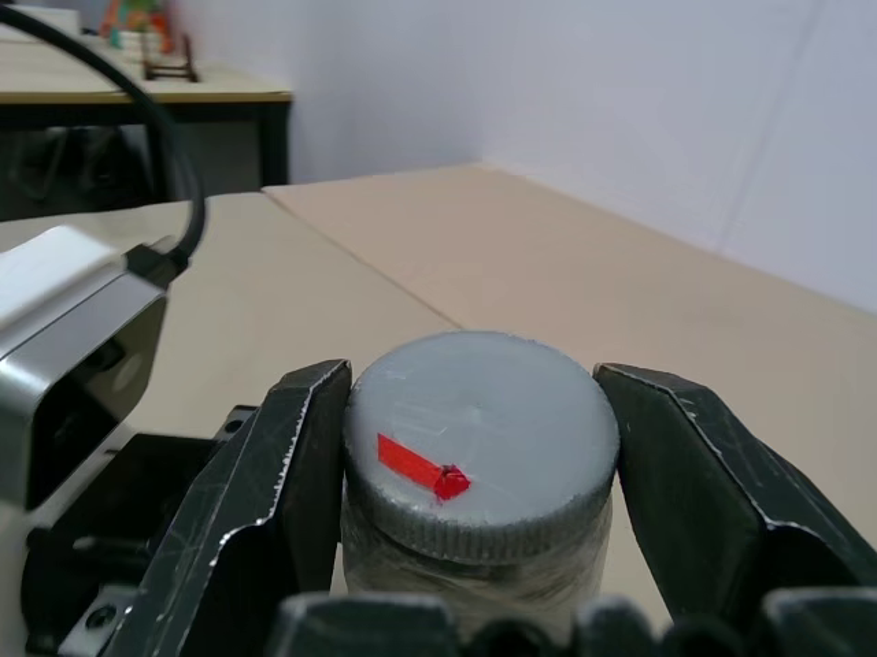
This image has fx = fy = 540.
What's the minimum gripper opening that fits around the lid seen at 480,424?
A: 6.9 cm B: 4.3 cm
B

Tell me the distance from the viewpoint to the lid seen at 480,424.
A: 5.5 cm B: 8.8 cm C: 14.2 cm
B

